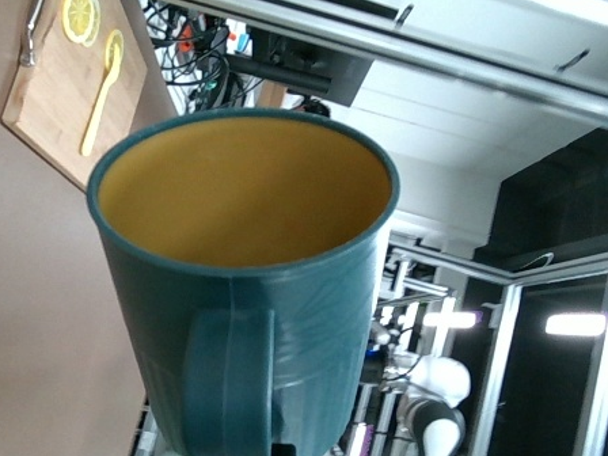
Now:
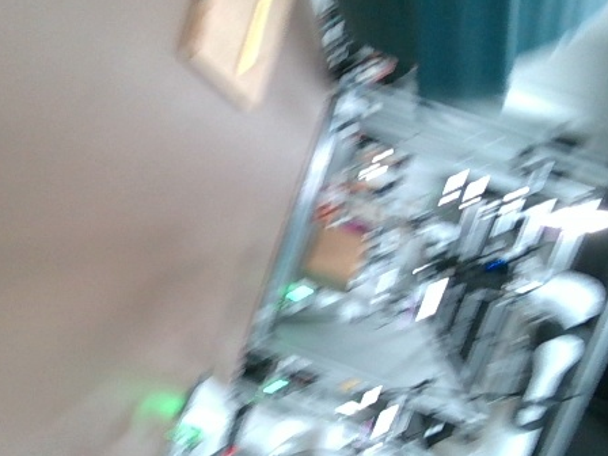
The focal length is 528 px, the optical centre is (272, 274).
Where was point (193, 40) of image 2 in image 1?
[16, 105]
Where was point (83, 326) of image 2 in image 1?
out of view
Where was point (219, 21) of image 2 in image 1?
[50, 92]
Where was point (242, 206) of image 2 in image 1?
[102, 310]
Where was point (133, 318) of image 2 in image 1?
out of view
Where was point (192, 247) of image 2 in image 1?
[34, 350]
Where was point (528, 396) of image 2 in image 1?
out of view
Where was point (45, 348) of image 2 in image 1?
out of view
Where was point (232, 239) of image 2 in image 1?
[92, 346]
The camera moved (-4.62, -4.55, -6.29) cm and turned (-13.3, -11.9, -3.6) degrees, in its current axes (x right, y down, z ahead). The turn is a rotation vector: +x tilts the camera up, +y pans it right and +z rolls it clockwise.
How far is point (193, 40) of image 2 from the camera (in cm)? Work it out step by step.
In image 1: (16, 105)
Lens distortion: small
Without the rotation = (16, 105) rotated by (13.3, 11.9, 3.6) degrees = (136, -38)
Parallax in y = -38 − 40 = -78 px
Pixels from centre = -38 − 274 = -312 px
Depth = (focal length × move down − pixels from centre × move ahead) ÷ parallax = (528 × (-4.55) − (-312) × (-6.29)) ÷ (-78) = (-2402.4 − 1962.48) ÷ (-78) = -4364.88 ÷ (-78) = 56.0 cm
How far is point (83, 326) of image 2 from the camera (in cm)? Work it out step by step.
In image 1: out of view, so can't triangulate
Estimated depth ≈ 58.0 cm
